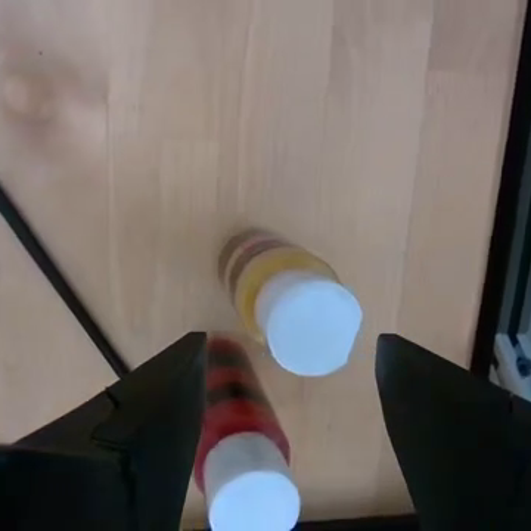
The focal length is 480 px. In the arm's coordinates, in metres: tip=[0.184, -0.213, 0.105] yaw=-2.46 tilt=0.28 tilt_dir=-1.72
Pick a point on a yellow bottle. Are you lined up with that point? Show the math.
Yellow bottle: pixel (289, 300)
Spot straight below the gripper: (265, 325)
Offset right in the picture ~ 0.006 m
Offset up in the picture ~ 0.007 m
Picture right, in the arm's axes = (cos(yaw), sin(yaw)) = (cos(-2.46), sin(-2.46)) = (-0.777, -0.630)
Picture up, in the arm's axes = (-sin(yaw), cos(yaw)) = (0.630, -0.777)
Move = offset right * picture right + offset up * picture up = 0.006 * (-0.777, -0.630) + 0.007 * (0.630, -0.777) = (0.000, -0.009) m
Goal = tip + move = (0.184, -0.213) + (0.000, -0.009) = (0.184, -0.222) m
Length of the move = sqrt(0.000**2 + (-0.009)**2) = 0.009 m
Lined up (within 0.02 m)? 0.009 < 0.02, so yes
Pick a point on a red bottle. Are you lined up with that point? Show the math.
Red bottle: pixel (241, 434)
Spot straight below the gripper: (265, 325)
Offset right in the picture ~ -0.005 m
Offset up in the picture ~ -0.040 m
Picture right, in the arm's axes = (cos(yaw), sin(yaw)) = (cos(-2.46), sin(-2.46)) = (-0.777, -0.630)
Picture up, in the arm's axes = (-sin(yaw), cos(yaw)) = (0.630, -0.777)
Move = offset right * picture right + offset up * picture up = -0.005 * (-0.777, -0.630) + (-0.040) * (0.630, -0.777) = (-0.021, 0.034) m
Goal = tip + move = (0.184, -0.213) + (-0.021, 0.034) = (0.163, -0.179) m
Length of the move = sqrt((-0.021)**2 + 0.034**2) = 0.040 m
Lined up (within 0.02 m)? 0.040 >= 0.02, so no
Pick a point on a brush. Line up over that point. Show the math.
Brush: pixel (30, 242)
Spot straight below the gripper: (265, 325)
Offset right in the picture ~ -0.081 m
Offset up in the picture ~ 0.016 m
Picture right, in the arm's axes = (cos(yaw), sin(yaw)) = (cos(-2.46), sin(-2.46)) = (-0.777, -0.630)
Picture up, in the arm's axes = (-sin(yaw), cos(yaw)) = (0.630, -0.777)
Move = offset right * picture right + offset up * picture up = -0.081 * (-0.777, -0.630) + 0.016 * (0.630, -0.777) = (0.073, 0.039) m
Goal = tip + move = (0.184, -0.213) + (0.073, 0.039) = (0.257, -0.174) m
Length of the move = sqrt(0.073**2 + 0.039**2) = 0.083 m
Lined up already (within 0.02 m)? 0.083 >= 0.02, so no
